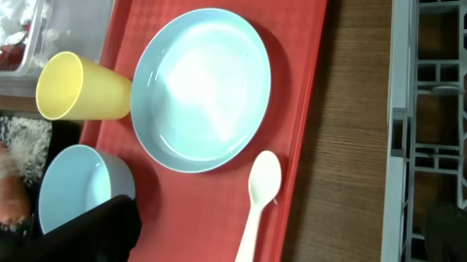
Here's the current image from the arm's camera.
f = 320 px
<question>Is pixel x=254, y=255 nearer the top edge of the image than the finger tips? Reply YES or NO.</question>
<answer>NO.</answer>
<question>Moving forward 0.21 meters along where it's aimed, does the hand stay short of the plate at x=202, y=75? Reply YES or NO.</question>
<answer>YES</answer>
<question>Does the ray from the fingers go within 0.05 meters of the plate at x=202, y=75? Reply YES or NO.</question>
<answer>NO</answer>
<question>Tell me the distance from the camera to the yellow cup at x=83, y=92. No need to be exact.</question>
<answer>The range from the camera to the yellow cup at x=83, y=92 is 0.33 meters.</answer>
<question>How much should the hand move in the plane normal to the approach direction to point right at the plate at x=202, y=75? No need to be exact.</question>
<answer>The in-plane displacement from the gripper axis to the plate at x=202, y=75 amounts to 0.09 meters to the left and 0.06 meters down.</answer>
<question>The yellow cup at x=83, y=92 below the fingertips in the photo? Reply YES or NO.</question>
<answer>NO.</answer>
